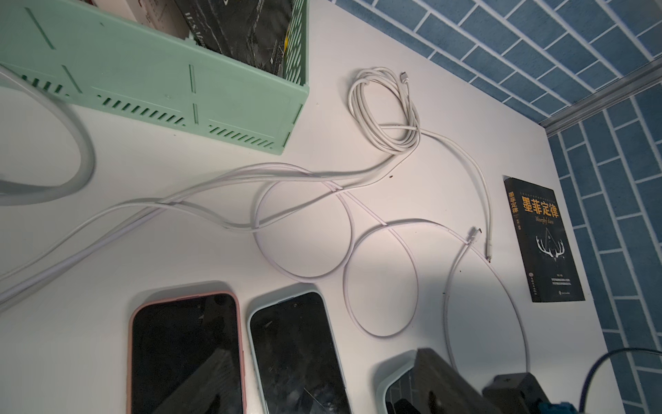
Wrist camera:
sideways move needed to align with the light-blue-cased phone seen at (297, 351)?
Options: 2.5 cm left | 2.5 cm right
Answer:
2.5 cm left
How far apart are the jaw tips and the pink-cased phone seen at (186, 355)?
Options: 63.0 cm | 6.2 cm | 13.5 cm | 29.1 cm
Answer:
13.5 cm
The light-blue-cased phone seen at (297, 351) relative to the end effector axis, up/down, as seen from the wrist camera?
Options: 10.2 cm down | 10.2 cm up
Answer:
10.2 cm down
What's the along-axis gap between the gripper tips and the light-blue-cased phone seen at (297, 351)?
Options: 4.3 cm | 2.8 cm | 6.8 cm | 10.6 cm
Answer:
6.8 cm
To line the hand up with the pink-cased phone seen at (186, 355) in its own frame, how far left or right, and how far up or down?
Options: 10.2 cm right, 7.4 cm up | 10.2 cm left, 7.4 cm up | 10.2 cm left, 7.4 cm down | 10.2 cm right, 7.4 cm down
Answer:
10.2 cm left, 7.4 cm down
